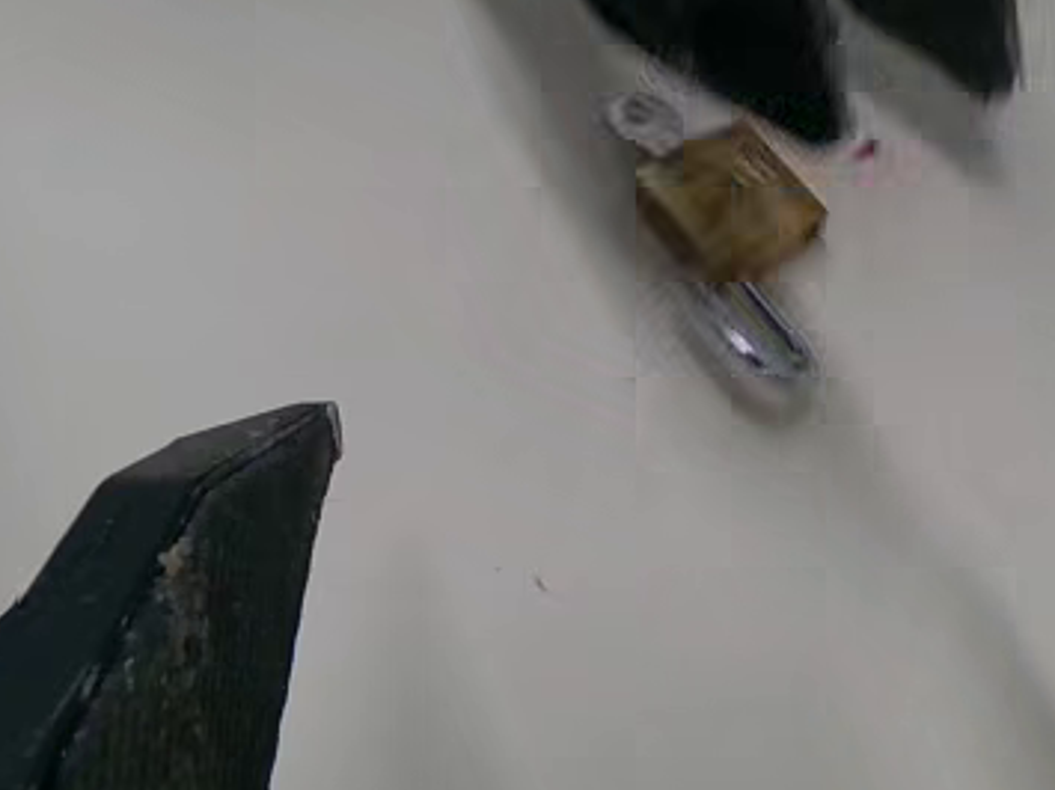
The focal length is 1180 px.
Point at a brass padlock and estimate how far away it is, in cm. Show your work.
Position in the image: (726, 203)
Opposite edges: (682, 148), (777, 265)
Span in the image = √((777 - 682)² + (265 - 148)²) = 151 px
Physical span ≈ 2.6 cm
Depth = focal length × physical span / span in the image = 1180 × 2.6 / 151 = 20.3 cm
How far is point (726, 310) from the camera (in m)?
0.19
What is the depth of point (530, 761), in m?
0.15
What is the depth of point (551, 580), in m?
0.17
